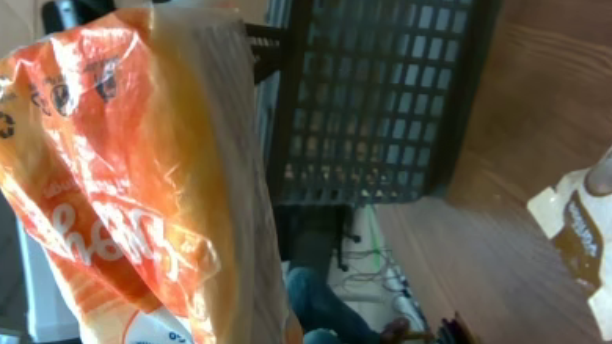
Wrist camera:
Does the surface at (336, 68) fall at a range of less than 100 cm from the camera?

Yes.

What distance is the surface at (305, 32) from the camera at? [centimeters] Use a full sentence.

Relative to the camera, the surface at (305, 32) sits at a depth of 62.6 cm.

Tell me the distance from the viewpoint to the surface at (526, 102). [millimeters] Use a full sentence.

The distance from the camera to the surface at (526, 102) is 601 mm.

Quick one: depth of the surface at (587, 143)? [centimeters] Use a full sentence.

The surface at (587, 143) lies at roughly 49.8 cm from the camera.

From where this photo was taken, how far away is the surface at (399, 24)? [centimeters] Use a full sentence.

The surface at (399, 24) is at a depth of 65.9 cm.

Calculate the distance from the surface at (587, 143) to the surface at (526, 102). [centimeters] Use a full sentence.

A straight line from the surface at (587, 143) to the surface at (526, 102) would be 11.6 cm long.

